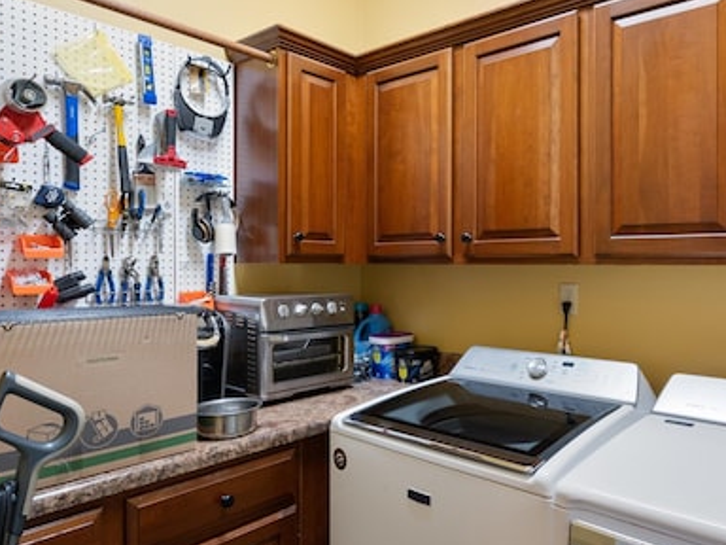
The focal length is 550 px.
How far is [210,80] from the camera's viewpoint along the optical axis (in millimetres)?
2169

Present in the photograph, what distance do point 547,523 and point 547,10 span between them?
1460mm

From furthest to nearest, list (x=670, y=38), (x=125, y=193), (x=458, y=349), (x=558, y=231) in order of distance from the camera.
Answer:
(x=458, y=349)
(x=125, y=193)
(x=558, y=231)
(x=670, y=38)

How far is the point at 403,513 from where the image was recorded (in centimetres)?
147

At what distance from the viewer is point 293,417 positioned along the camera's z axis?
1.79 meters

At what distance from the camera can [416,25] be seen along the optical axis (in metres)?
2.51

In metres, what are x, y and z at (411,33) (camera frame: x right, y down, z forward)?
(0.24, -1.12, 2.54)

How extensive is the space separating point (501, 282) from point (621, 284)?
0.50m

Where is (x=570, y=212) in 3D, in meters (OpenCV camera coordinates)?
(0.64, -0.18, 1.58)

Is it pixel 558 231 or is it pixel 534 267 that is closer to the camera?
pixel 558 231

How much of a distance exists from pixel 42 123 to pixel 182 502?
3.81 feet

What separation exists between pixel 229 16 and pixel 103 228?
3.26 ft

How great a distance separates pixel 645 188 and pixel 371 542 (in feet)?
4.14

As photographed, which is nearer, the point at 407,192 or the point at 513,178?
the point at 513,178

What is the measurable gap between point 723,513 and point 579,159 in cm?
103

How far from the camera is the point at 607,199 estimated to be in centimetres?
149

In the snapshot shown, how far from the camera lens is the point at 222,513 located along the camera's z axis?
1.56 m

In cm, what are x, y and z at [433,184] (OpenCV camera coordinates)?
(27, -32, 197)

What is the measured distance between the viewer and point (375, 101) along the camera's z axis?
7.18 ft

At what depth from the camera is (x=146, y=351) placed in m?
1.47

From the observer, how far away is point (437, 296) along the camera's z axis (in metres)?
2.42

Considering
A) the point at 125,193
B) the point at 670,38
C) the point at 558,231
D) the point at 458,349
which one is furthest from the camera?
the point at 458,349

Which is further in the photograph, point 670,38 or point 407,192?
point 407,192
